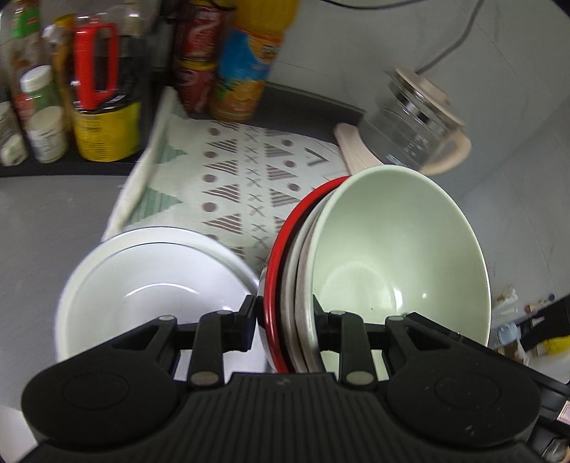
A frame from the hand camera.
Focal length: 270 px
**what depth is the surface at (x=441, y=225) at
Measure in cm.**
Around 16.3 cm

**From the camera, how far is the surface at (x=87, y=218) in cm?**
Around 24.8 cm

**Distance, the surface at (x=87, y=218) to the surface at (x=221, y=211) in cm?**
Around 16.7 cm

